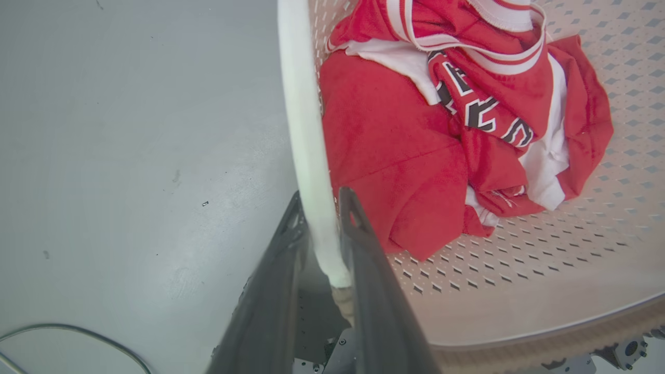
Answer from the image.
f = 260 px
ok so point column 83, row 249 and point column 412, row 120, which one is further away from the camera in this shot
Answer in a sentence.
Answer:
It would be point column 83, row 249.
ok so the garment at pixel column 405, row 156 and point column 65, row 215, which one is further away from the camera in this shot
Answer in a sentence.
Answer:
It would be point column 65, row 215.
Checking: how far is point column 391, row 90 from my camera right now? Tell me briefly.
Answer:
Roughly 243 mm.
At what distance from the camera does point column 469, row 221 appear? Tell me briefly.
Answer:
237 mm from the camera.
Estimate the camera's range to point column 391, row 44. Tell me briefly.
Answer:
Depth: 237 mm.
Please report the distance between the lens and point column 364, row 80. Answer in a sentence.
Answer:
It's about 242 mm away.
